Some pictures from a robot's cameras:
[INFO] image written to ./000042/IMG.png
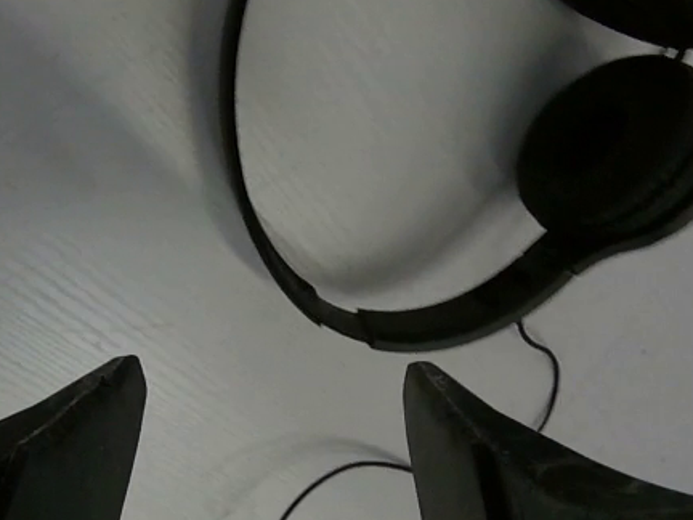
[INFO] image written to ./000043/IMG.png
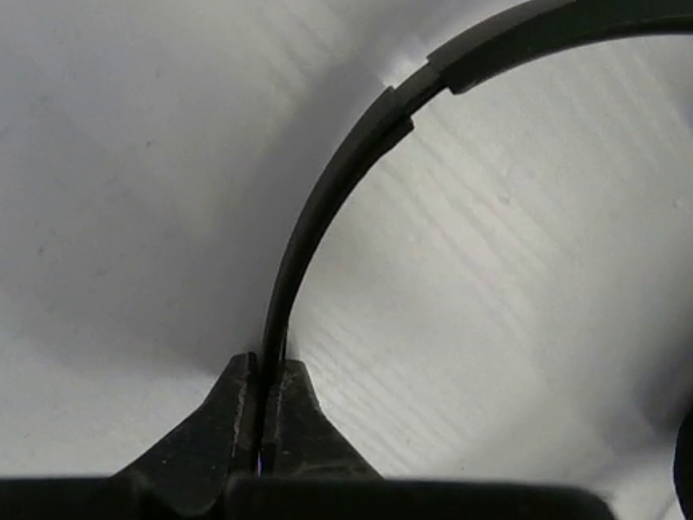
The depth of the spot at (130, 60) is 11.6 centimetres.
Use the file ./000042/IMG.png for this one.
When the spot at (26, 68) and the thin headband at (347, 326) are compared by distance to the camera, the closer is the spot at (26, 68).
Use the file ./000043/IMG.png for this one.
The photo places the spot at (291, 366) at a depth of 13.6 centimetres.
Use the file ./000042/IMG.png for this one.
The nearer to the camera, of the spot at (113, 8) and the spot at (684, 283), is the spot at (113, 8).
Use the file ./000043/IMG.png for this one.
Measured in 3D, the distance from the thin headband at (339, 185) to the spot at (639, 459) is 13.3 centimetres.
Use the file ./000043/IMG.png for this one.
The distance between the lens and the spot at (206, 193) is 12.9 centimetres.
